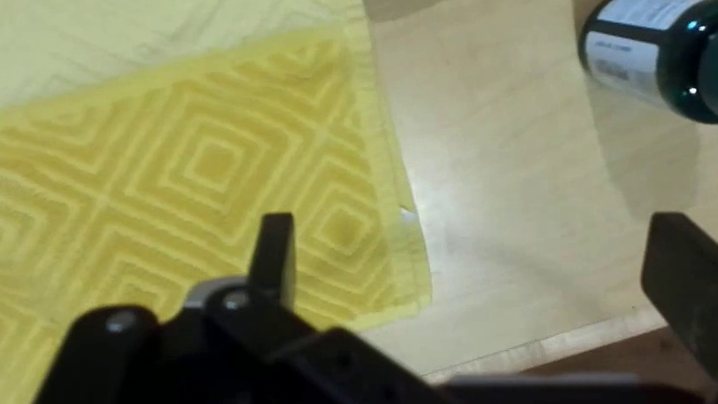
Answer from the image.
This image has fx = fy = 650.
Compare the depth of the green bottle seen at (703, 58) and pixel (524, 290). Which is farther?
I'd go with pixel (524, 290).
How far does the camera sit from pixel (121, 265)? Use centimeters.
Roughly 32.2 centimeters.
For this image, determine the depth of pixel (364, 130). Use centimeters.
Approximately 32.3 centimeters.
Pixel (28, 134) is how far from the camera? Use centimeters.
The camera is 29.9 centimeters from pixel (28, 134).
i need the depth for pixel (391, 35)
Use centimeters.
It's 31.6 centimeters away.
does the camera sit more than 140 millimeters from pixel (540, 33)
yes
